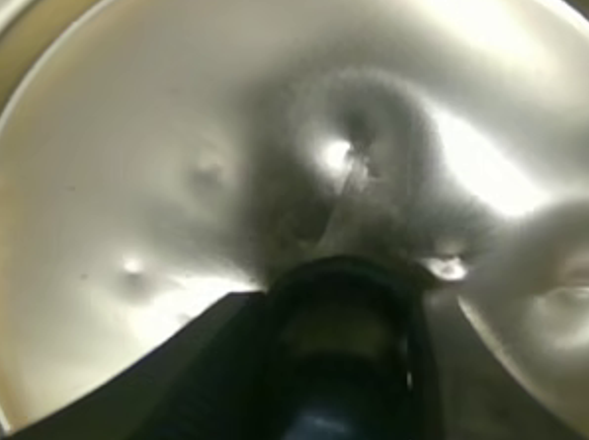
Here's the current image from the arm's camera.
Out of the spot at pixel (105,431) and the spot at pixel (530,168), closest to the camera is the spot at pixel (105,431).
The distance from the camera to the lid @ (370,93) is 12.9 centimetres.
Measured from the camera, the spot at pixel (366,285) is 12.6 centimetres away.
